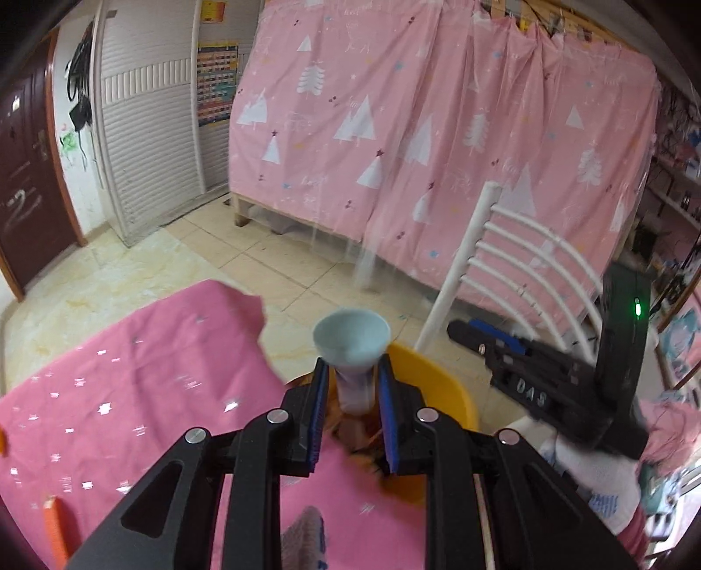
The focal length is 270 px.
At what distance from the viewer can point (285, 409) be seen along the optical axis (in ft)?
0.279

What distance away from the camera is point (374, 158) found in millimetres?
992

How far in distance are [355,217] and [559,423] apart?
3.684ft

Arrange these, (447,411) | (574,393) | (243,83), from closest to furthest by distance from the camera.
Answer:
1. (574,393)
2. (447,411)
3. (243,83)

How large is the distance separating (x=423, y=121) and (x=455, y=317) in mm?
930

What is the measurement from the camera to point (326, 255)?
4.522 ft

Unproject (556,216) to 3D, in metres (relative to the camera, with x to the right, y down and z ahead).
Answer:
(0.792, -0.319, 0.787)

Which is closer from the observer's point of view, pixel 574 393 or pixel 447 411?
pixel 574 393

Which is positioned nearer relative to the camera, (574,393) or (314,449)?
(314,449)

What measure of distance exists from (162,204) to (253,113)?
0.980m

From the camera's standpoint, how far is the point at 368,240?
1.154m

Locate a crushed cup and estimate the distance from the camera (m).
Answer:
[352,340], 0.113 m

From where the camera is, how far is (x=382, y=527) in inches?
5.06

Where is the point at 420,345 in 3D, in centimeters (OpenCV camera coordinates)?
(15.4, 10.4, 58.3)

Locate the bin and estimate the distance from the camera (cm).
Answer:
(456, 394), 32.9 cm

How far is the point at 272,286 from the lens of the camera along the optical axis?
1.298 meters

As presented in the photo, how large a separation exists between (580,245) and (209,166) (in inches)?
94.23

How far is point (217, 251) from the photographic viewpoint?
4.724 ft

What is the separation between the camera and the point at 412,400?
89mm
